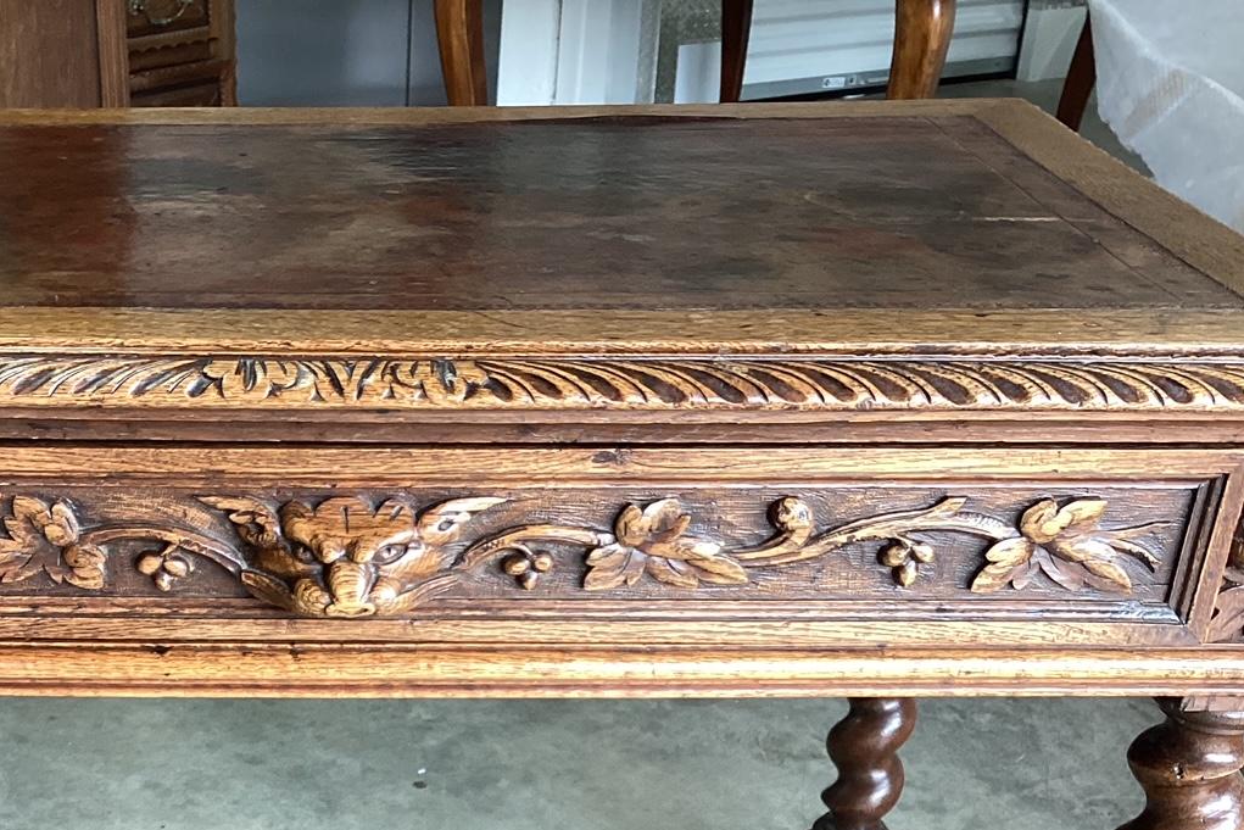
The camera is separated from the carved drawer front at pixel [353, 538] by 134.8cm.
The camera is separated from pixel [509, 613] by 137.8cm.
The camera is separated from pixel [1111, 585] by 136.6cm.
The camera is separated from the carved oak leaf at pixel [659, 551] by 135.7cm.
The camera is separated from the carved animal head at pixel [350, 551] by 135.1cm.
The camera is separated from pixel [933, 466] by 132.8cm.
